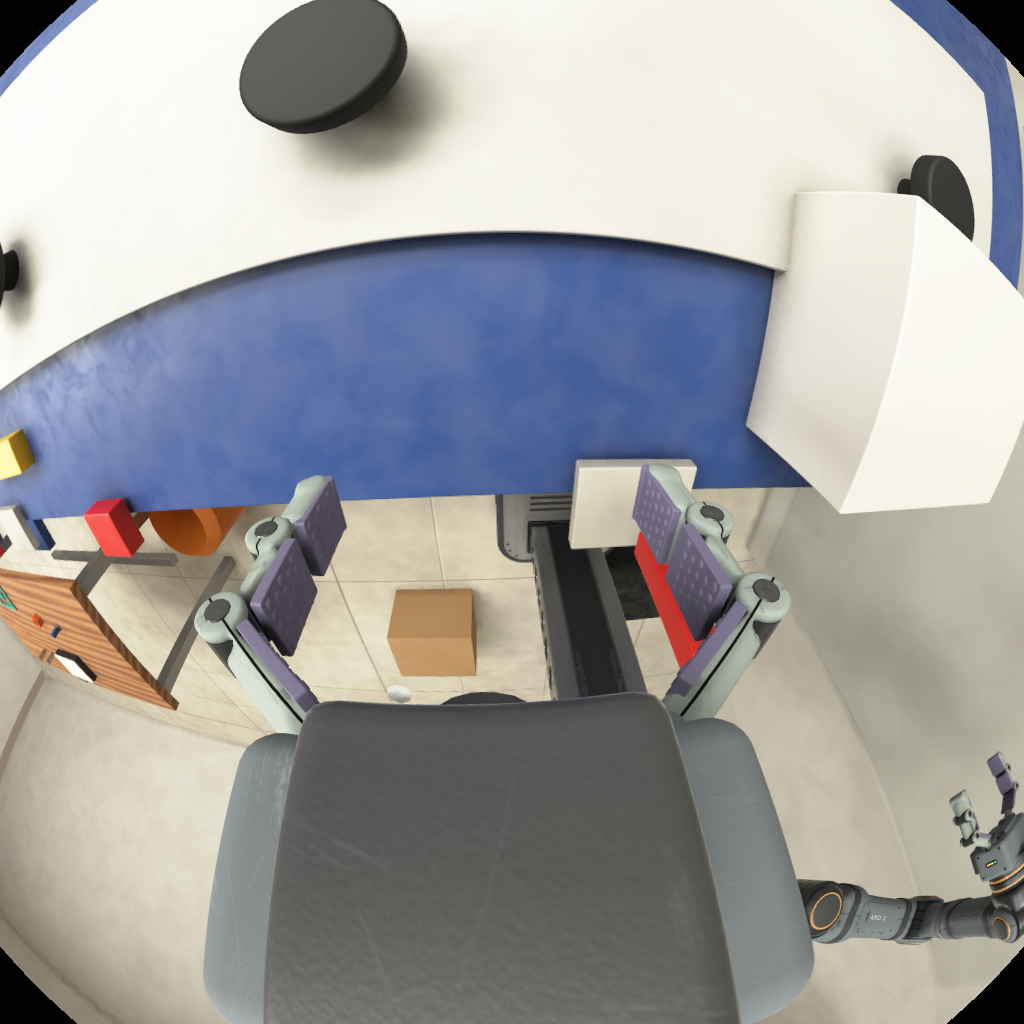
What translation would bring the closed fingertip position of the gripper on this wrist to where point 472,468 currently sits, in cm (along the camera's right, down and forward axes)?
(-2.3, -2.8, 17.5)

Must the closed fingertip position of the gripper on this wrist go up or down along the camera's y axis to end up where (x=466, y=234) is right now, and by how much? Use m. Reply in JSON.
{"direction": "up", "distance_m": 0.169}

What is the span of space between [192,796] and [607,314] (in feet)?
16.610

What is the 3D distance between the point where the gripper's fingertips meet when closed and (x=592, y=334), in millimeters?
177

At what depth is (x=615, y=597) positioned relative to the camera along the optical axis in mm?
1015

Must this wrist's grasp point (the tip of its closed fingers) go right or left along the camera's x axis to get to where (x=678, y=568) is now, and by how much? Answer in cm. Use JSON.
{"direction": "right", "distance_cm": 5.6}

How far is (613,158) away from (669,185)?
0.129ft

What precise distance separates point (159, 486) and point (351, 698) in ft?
8.364

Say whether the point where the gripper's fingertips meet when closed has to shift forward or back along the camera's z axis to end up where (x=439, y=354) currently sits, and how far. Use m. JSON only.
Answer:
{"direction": "forward", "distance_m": 0.120}

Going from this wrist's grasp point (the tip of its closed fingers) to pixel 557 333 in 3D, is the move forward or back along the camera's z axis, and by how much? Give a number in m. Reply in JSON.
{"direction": "forward", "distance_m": 0.116}

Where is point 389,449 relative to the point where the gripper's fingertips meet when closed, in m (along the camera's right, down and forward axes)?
(-0.086, -0.042, 0.160)

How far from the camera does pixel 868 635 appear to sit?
0.920 metres

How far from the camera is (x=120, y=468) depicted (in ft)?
0.918

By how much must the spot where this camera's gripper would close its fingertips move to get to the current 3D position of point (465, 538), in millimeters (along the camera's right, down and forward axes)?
(-178, 112, 1475)

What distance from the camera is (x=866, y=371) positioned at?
16.0 centimetres

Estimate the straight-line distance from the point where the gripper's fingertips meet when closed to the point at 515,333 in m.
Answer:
0.162

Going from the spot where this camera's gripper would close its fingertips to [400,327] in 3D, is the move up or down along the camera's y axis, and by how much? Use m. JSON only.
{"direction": "up", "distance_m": 0.118}

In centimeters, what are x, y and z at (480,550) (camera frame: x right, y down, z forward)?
(-13.0, 15.8, 165.6)

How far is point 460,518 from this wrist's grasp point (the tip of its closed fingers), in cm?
142.9

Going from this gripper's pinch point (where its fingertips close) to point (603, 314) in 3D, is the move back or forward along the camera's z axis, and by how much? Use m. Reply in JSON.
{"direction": "forward", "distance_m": 0.109}
